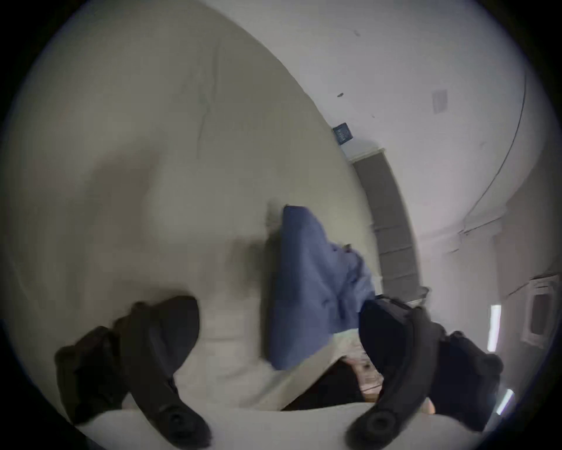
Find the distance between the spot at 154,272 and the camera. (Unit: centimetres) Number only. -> 7.7
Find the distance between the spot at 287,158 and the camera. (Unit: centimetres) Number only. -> 26.5
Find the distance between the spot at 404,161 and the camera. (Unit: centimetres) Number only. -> 131.5
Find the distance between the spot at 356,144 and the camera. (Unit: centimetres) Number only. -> 119.6
